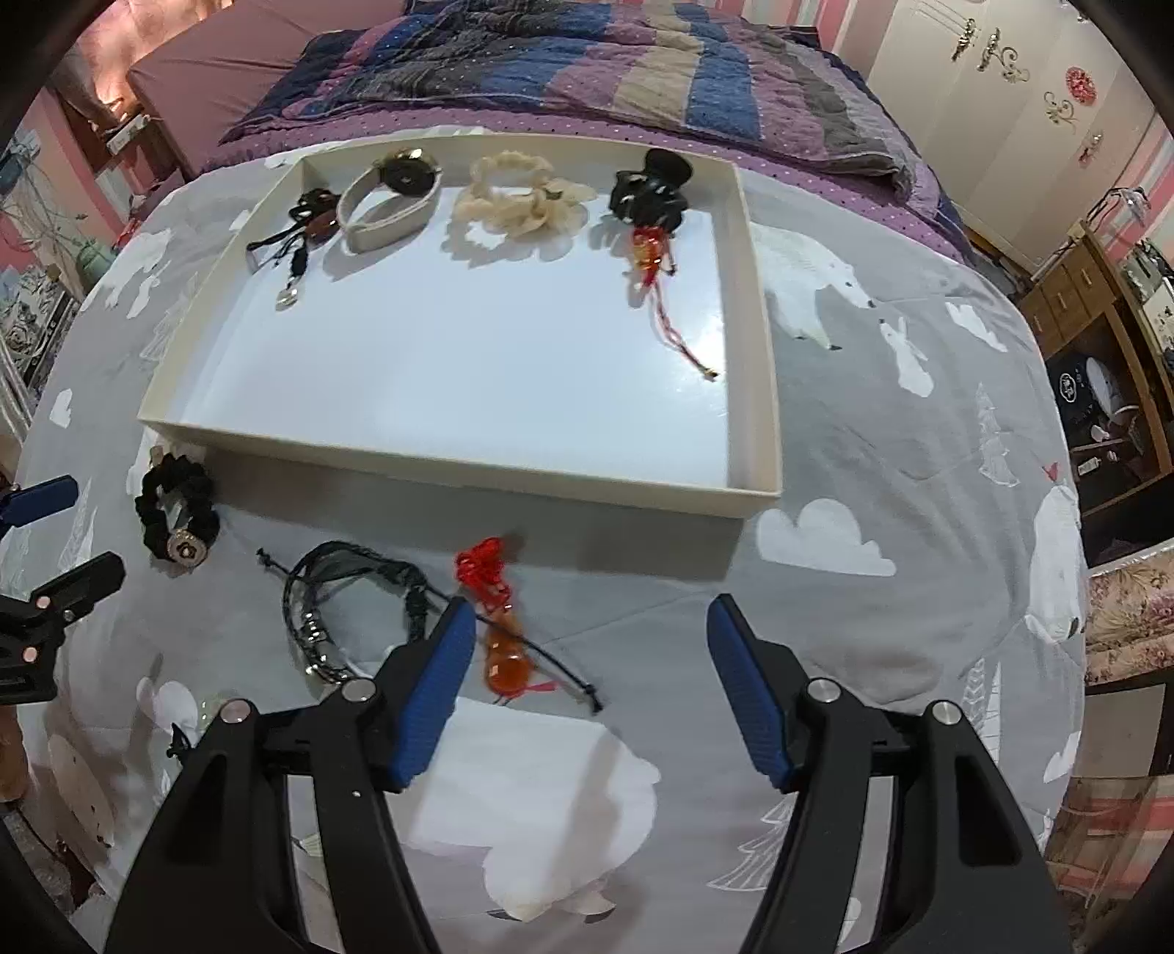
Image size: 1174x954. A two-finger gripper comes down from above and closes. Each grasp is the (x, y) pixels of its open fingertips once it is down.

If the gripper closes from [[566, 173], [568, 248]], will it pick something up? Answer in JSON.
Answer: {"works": false, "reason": "blocked"}

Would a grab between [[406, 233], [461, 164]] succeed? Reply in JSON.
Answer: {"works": false, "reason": "misses"}

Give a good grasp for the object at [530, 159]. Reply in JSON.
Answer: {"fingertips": [[508, 247], [558, 175]]}

